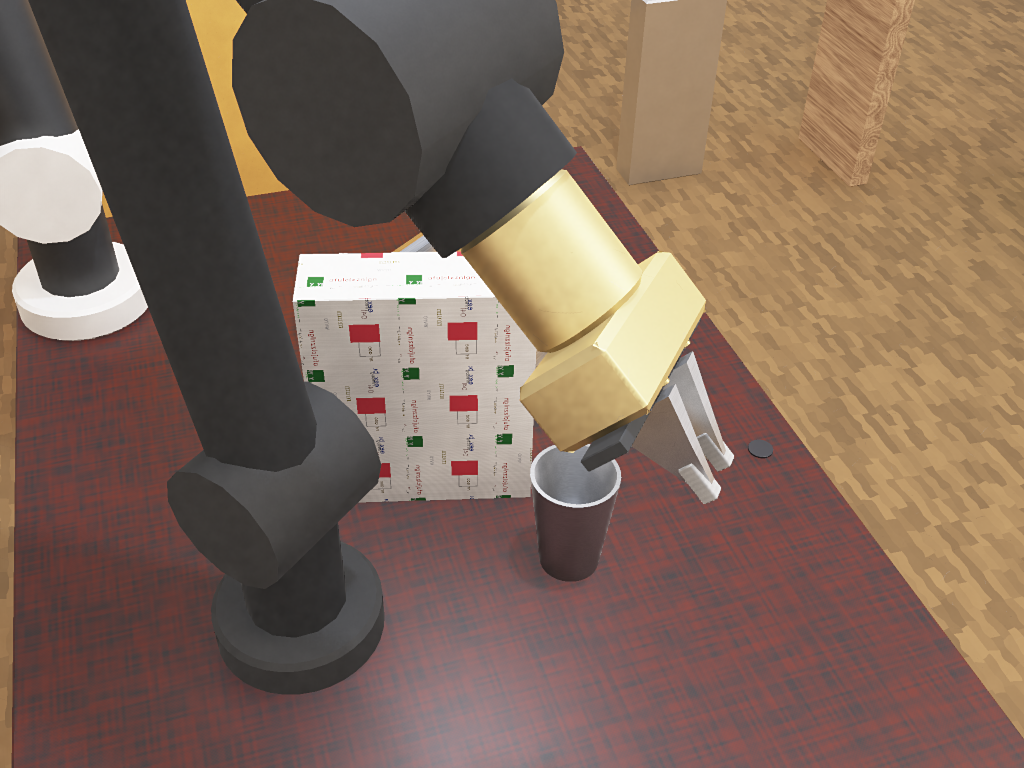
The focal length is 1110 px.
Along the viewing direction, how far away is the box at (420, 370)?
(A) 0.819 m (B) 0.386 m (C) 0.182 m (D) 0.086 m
A
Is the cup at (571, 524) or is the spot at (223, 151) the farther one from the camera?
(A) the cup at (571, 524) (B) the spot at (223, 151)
A
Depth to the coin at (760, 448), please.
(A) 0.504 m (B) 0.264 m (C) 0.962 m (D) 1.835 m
C
